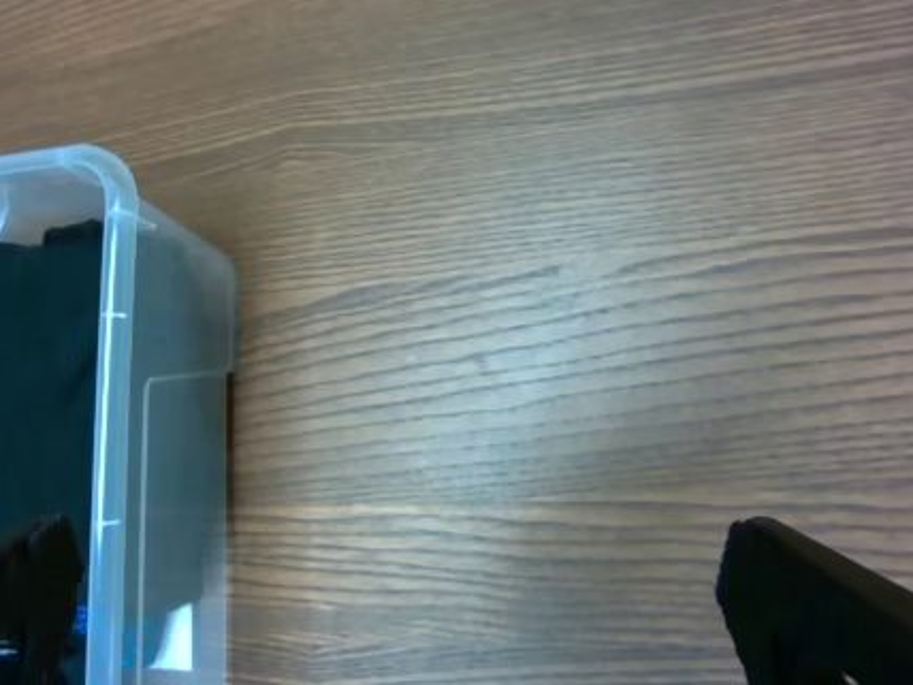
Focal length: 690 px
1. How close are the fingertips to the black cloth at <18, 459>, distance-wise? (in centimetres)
approx. 31.8 cm
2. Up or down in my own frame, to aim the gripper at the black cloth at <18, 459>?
down
